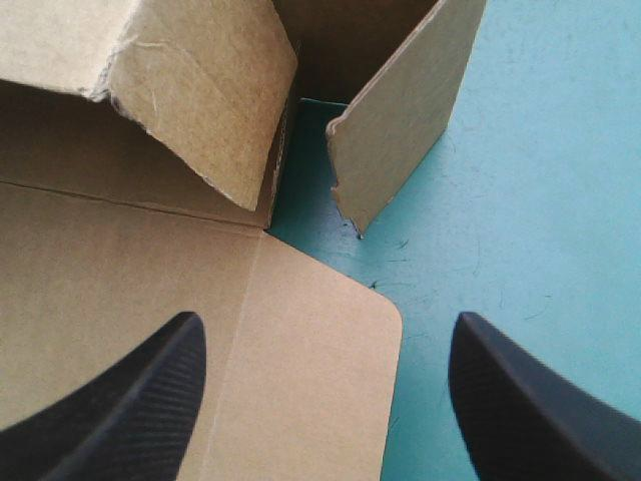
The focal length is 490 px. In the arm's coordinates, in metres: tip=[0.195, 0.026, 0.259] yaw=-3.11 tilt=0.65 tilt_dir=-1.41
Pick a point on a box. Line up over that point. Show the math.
Box: at (138, 189)
Where the gripper would land: (348, 355)
Gap right in the picture ≈ -0.142 m
Gap up in the picture ≈ 0.106 m
Picture right, in the arm's axes = (cos(yaw), sin(yaw)) = (cos(-3.11), sin(-3.11)) = (-1.000, -0.032)
Picture up, in the arm's axes = (-sin(yaw), cos(yaw)) = (0.032, -1.000)
Move = gap right × picture right + gap up × picture up = -0.142 × (-1.000, -0.032) + 0.106 × (0.032, -1.000) = (0.145, -0.101) m
New position = tip + move = (0.195, 0.026) + (0.145, -0.101) = (0.340, -0.075) m
Distance to move = √(0.145² + (-0.101)²) = 0.177 m
Lined up before the move (within 0.02 m)? 0.177 ≥ 0.02, so no
